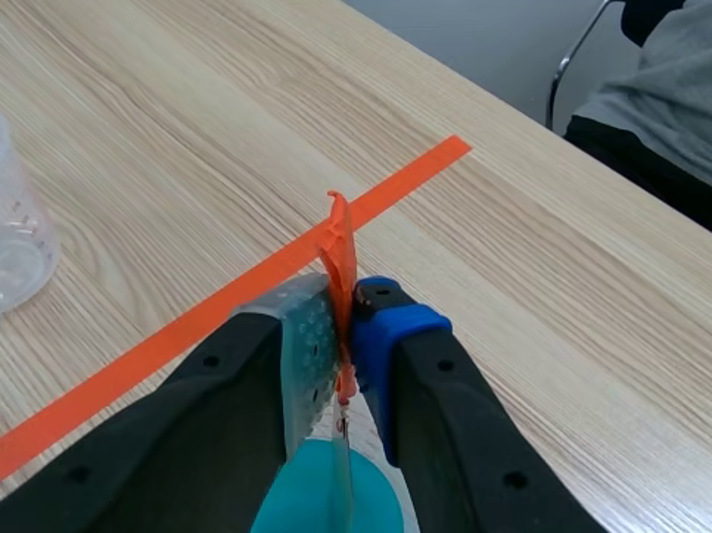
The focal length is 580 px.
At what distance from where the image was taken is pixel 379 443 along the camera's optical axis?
28.0cm

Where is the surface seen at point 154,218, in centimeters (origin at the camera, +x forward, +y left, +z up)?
(37.5, 12.6, 3.0)

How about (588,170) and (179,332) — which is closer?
(179,332)

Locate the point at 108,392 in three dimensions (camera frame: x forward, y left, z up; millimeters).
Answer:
(303, 127, -65)

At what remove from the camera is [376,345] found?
10.6 centimetres

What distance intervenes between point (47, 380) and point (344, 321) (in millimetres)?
244

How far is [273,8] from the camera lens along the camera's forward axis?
1.720 feet

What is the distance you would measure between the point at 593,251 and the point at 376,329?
306 mm

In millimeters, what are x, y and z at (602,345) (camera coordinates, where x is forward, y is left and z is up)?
(328, -145, -46)

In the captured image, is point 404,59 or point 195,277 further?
point 404,59

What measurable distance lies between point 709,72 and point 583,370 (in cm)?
41.2

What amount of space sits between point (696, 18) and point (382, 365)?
2.160 feet

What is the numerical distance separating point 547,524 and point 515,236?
0.33 metres

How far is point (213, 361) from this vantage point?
90 mm

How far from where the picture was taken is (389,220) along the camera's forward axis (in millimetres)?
381

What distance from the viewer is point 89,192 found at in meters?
0.39

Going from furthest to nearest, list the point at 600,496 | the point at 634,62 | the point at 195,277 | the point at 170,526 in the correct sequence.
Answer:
the point at 634,62 → the point at 195,277 → the point at 600,496 → the point at 170,526

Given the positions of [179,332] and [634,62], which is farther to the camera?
[634,62]

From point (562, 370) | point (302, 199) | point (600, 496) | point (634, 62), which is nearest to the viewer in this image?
point (600, 496)

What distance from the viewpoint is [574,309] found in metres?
0.34

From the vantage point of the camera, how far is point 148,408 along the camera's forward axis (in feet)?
0.25

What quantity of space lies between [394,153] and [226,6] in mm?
229

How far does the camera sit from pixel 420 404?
0.09 m
